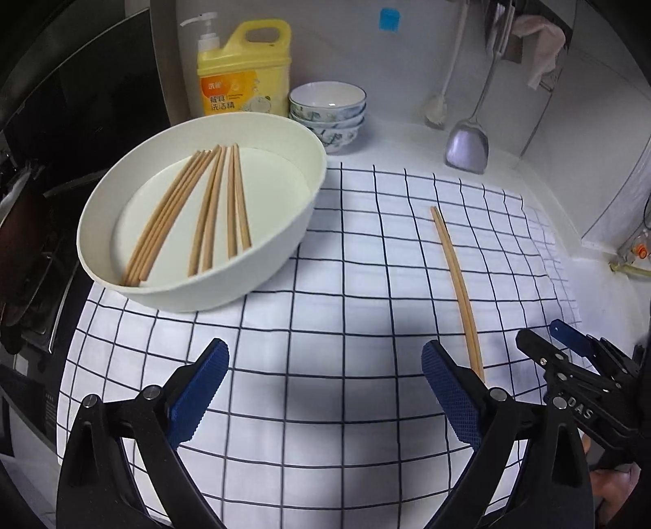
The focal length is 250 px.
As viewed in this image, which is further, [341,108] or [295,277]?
[341,108]

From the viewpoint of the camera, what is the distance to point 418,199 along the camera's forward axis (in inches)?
12.78

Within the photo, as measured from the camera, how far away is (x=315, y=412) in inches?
7.00

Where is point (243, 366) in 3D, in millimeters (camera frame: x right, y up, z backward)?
(-69, -79, -192)

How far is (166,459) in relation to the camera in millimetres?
39

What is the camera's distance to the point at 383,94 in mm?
358

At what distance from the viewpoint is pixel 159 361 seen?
183mm

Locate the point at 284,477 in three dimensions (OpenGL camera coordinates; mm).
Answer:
(-32, -160, -144)

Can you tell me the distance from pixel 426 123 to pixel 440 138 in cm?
4.5

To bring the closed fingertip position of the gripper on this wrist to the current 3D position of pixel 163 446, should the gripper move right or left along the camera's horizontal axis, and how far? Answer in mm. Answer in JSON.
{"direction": "left", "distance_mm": 42}

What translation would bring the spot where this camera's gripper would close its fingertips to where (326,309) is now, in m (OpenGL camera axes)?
(0.000, 0.001, -0.098)

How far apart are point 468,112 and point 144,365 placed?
63.8 centimetres

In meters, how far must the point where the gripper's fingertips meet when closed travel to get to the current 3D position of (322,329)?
0.09

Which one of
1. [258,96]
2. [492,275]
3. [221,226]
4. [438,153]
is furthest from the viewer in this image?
[438,153]

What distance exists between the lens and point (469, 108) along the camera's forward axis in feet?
1.16

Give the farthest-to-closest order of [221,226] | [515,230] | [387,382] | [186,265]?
1. [515,230]
2. [221,226]
3. [186,265]
4. [387,382]

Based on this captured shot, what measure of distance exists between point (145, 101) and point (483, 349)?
583 millimetres

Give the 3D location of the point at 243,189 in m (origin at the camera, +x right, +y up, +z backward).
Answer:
(-0.098, 0.099, -0.274)

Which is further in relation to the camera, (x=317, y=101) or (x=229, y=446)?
(x=317, y=101)

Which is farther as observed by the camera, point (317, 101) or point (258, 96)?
point (317, 101)

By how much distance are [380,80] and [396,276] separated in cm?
35.1

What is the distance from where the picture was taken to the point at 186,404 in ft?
0.22

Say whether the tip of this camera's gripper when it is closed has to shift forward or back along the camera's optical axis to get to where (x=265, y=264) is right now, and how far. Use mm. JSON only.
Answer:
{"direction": "forward", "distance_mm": 62}

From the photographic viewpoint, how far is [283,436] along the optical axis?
6.46 inches

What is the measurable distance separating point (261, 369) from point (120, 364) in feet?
0.50

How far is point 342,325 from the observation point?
22.1 centimetres

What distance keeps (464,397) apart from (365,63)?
464 millimetres
